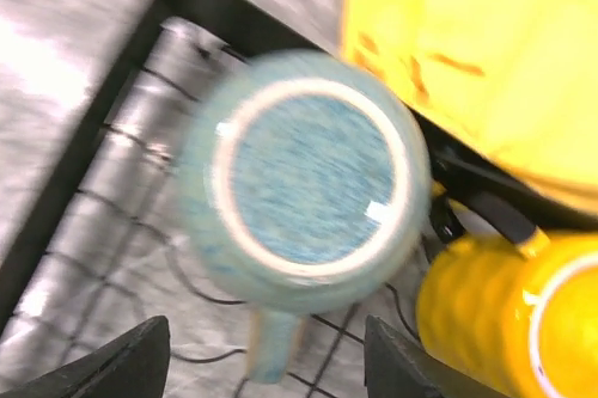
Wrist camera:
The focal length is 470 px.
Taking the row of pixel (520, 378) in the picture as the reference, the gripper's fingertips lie above it.
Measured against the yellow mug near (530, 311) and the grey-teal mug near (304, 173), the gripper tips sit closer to the grey-teal mug.
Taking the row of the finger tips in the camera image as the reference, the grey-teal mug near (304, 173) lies above it.
